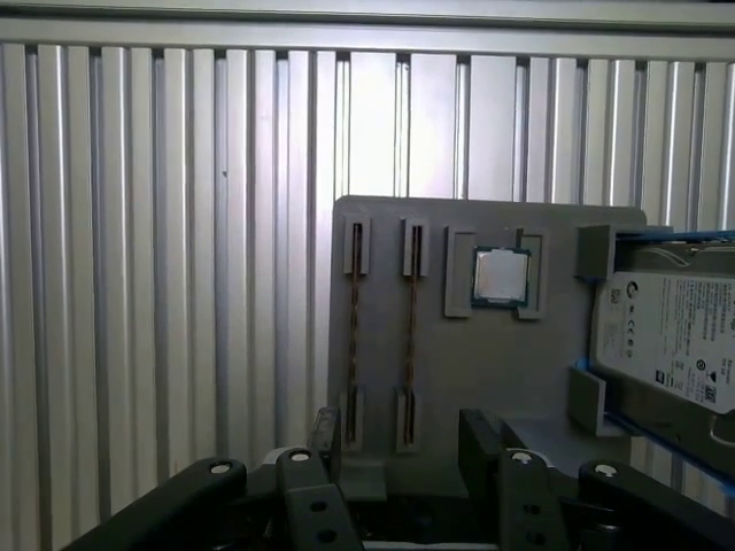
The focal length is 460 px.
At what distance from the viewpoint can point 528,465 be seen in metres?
0.105

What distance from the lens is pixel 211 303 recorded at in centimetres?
29.6

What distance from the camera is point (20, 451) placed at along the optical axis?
0.300 meters

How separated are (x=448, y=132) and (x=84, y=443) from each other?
318 millimetres

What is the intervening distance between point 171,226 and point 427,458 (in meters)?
0.227

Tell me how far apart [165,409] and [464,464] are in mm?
233

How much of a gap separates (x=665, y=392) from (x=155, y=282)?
30.1cm

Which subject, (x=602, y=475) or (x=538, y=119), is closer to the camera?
(x=602, y=475)

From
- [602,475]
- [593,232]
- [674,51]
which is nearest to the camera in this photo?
[602,475]

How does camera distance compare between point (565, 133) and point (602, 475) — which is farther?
point (565, 133)

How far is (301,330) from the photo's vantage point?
0.299 m

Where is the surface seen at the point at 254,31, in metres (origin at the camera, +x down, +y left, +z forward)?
(-0.159, 0.073, 0.287)

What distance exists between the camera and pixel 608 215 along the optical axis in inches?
11.55

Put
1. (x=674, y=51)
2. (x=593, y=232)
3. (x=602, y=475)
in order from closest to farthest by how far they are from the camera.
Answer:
(x=602, y=475) → (x=593, y=232) → (x=674, y=51)

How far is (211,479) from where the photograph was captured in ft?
0.321

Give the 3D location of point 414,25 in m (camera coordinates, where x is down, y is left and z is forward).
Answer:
(-0.167, -0.030, 0.294)

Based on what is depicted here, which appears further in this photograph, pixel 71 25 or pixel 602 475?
pixel 71 25

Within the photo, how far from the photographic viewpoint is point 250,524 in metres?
0.101

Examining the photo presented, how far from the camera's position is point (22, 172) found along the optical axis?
0.947 ft

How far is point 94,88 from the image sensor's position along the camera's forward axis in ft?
0.947

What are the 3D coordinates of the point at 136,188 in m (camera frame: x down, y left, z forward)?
(-0.060, 0.150, 0.291)

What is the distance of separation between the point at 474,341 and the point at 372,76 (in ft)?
0.603

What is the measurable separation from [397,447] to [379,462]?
0.099 ft
